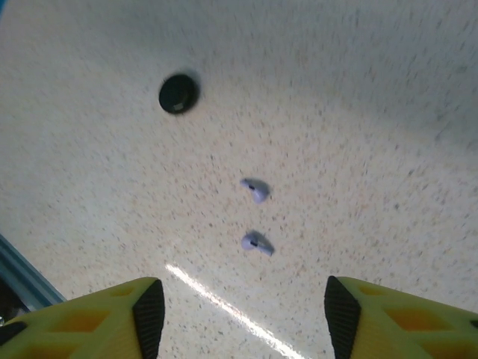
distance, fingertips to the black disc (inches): 11
